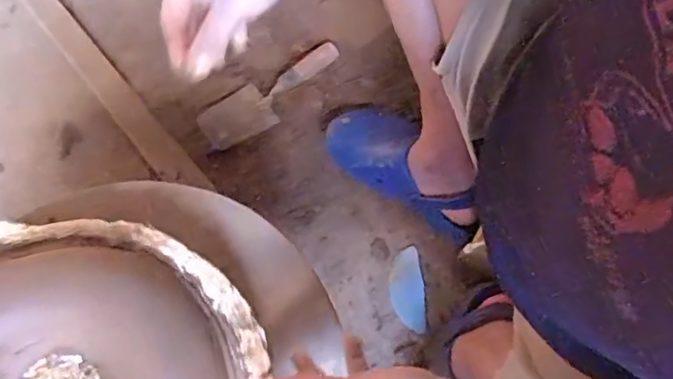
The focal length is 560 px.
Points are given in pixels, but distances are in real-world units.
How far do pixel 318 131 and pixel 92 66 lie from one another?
1.177 feet

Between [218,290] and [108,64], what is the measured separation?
563 millimetres

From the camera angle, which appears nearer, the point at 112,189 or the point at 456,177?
the point at 112,189

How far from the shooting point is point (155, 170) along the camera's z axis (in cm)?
84.0

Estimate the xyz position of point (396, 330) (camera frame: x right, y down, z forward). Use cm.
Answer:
(8.4, 19.6, 79.0)

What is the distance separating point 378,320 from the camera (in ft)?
2.60

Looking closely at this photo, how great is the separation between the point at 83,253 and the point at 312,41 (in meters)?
0.52

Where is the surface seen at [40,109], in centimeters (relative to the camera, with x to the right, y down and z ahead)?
(-44.5, -12.1, 84.8)

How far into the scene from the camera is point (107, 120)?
2.756 ft

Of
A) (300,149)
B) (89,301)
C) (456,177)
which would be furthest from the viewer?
(300,149)

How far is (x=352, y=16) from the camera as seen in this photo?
860 mm

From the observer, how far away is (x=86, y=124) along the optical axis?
83.7 cm

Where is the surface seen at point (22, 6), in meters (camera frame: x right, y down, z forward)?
(-0.500, -0.292, 0.892)

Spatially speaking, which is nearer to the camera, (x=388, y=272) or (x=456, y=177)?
(x=456, y=177)

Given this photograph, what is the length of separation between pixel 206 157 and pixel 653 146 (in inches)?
26.82

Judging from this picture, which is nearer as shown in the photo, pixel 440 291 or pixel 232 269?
pixel 232 269

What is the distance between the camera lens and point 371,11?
2.822ft

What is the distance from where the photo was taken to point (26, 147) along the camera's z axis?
83.7 cm

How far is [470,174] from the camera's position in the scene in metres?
0.71

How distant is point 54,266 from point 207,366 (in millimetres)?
147

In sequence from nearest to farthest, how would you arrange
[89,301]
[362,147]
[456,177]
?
[89,301], [456,177], [362,147]

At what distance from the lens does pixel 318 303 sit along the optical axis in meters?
0.53

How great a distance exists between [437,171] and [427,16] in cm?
20.7
